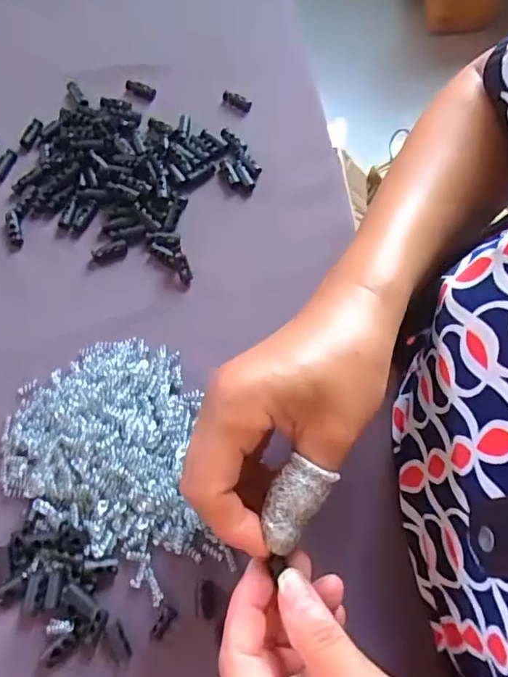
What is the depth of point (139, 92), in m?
0.42
